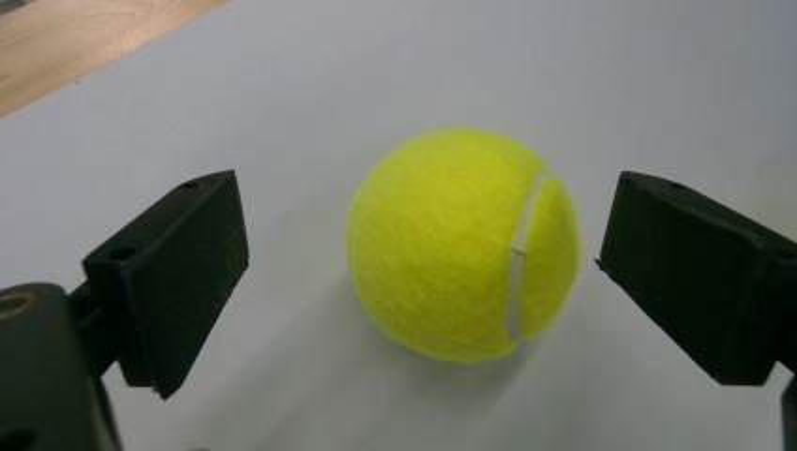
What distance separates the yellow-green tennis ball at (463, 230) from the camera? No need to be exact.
90 millimeters from the camera.
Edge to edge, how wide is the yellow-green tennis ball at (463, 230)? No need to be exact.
Just about 59 millimeters.
